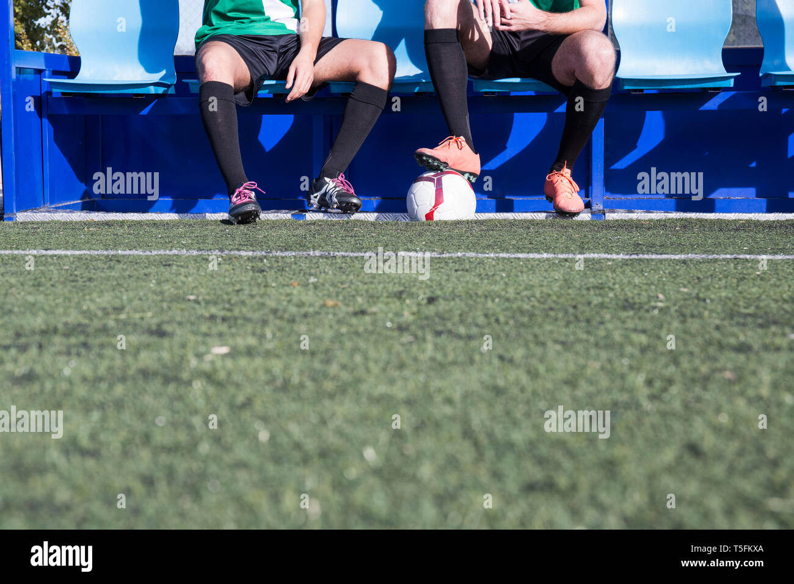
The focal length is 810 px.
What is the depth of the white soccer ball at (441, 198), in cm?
388.7
